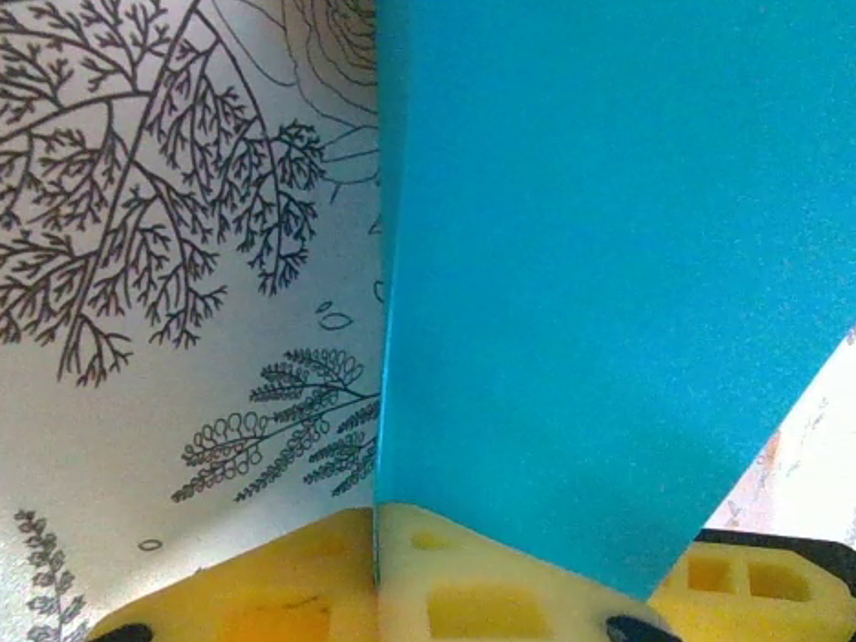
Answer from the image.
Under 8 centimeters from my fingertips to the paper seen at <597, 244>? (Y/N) Y
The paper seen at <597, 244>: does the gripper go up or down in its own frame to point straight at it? up
